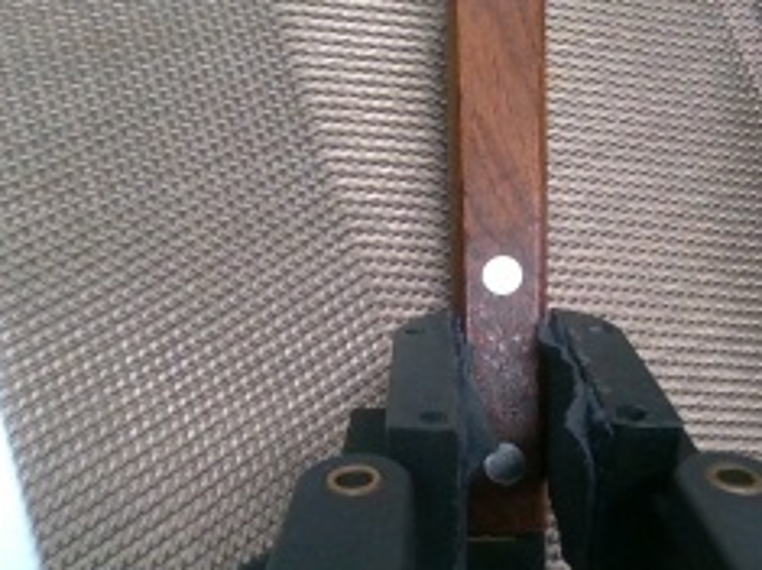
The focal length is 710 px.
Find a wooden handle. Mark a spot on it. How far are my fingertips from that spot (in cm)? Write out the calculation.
Where the fingertips would meet: at (494, 375), depth ≈ 11.2 cm
Wooden handle: at (494, 37), depth ≈ 9.6 cm
Ahead = object depth - fingertip depth = 9.6 - 11.2 = -1.6 cm
Right of the fingertips ≈ -0.1 cm
Down from the fingertips ≈ -4.7 cm
Distance = sqrt(ahead^2 + right^2 + down^2) = sqrt((-1.6)^2 + (-0.1)^2 + (-4.7)^2) = 5.0 cm
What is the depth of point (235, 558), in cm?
10.6
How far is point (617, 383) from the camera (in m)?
0.081
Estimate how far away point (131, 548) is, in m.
0.104
